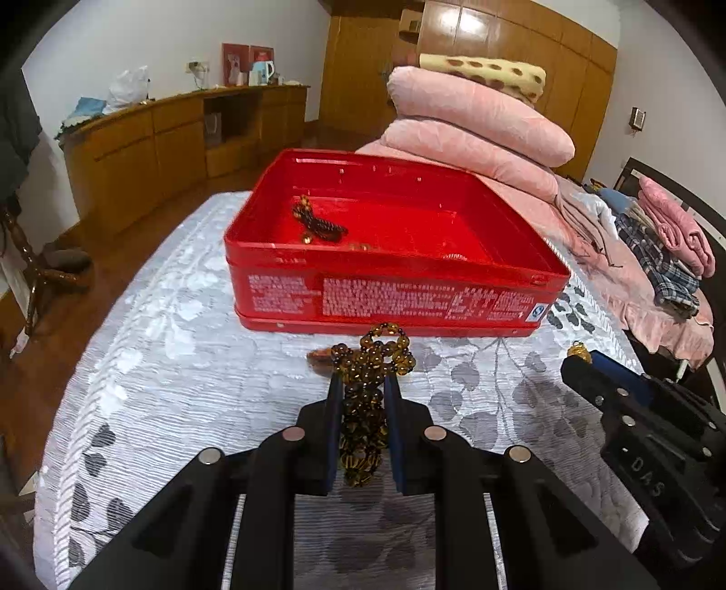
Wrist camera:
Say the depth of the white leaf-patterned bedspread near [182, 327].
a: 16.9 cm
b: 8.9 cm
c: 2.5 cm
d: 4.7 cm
a
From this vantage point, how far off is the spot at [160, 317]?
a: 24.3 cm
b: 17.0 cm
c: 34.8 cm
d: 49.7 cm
b
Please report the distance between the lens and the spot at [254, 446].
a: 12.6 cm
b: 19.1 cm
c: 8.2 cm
a
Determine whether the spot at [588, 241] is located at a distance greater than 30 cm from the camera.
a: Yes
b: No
a
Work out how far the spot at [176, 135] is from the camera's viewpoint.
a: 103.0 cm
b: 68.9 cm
a
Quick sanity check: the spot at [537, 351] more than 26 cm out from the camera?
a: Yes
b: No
b
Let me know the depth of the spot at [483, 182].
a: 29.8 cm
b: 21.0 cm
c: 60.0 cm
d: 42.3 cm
a
